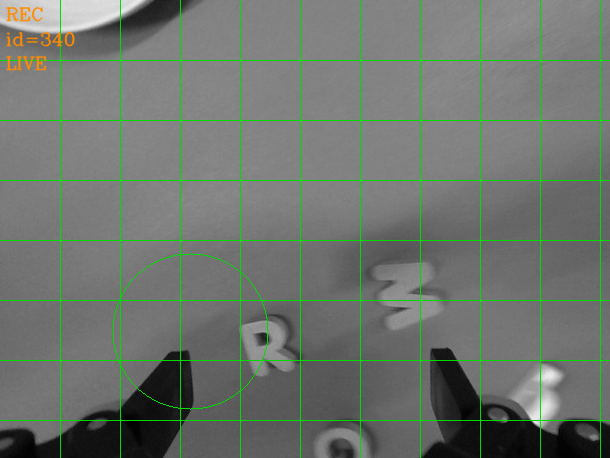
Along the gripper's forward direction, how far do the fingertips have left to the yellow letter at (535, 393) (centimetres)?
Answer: 5.0 cm
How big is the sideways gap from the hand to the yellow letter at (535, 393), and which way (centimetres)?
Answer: 11.9 cm right
